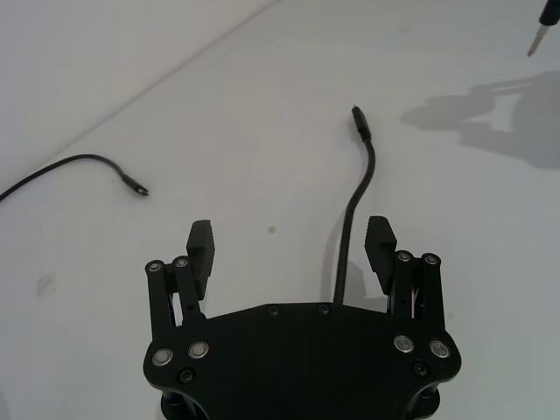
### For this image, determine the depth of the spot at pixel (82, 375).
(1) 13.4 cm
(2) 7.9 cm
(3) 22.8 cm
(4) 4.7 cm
3

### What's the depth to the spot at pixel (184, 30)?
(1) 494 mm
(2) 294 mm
1

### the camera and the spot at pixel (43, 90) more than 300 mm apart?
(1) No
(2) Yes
2

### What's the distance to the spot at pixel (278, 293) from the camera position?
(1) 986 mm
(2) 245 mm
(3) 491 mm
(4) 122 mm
2

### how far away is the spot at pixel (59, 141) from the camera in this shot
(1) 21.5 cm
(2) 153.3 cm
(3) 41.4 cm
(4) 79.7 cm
3

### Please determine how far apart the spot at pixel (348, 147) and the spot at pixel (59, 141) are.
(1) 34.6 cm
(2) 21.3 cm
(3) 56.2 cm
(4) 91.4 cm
1

